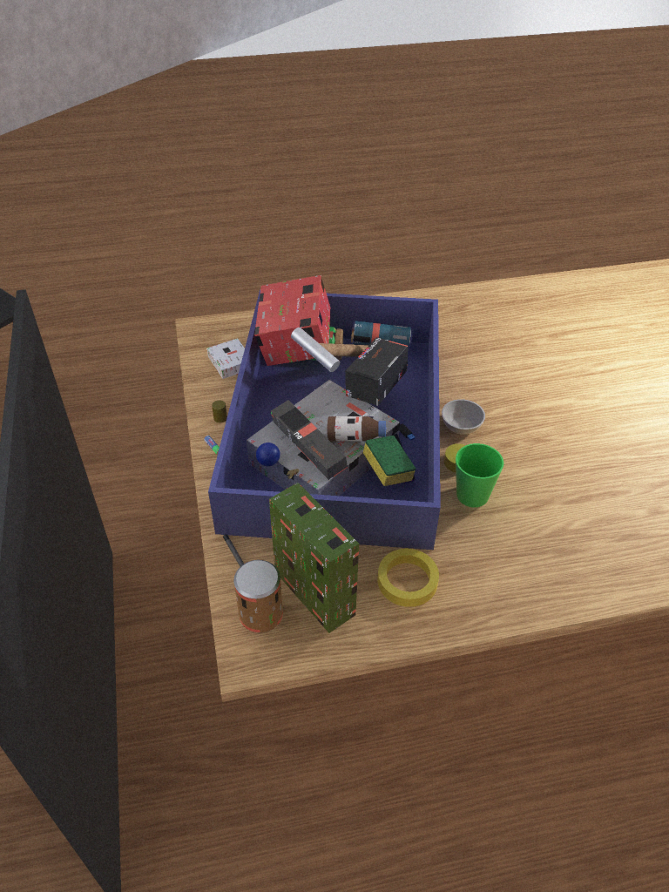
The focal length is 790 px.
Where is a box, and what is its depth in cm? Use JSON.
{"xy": [309, 440], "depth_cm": 147.3}
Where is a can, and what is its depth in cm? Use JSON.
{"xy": [259, 596], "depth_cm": 123.6}
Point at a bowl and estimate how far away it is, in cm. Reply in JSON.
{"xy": [462, 416], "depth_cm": 166.6}
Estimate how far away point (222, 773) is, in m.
2.017
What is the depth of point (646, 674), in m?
2.215
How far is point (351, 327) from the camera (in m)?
1.823
